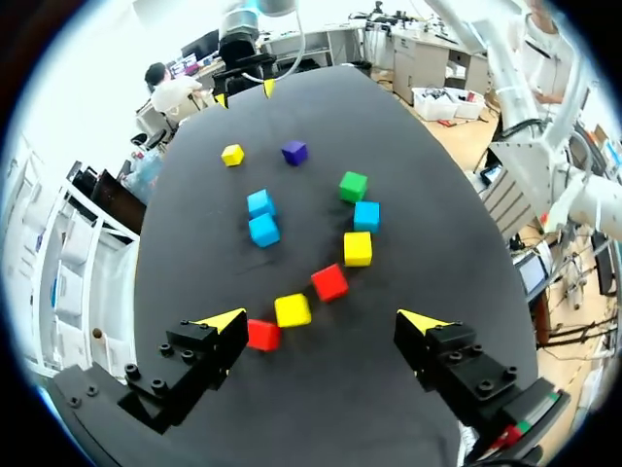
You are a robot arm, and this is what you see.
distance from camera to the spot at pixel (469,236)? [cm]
24.0
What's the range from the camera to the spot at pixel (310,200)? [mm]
304
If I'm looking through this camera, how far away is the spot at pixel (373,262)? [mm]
249
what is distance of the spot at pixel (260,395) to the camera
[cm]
19.2
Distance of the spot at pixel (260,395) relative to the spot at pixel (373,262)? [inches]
8.9
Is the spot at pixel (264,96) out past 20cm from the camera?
yes
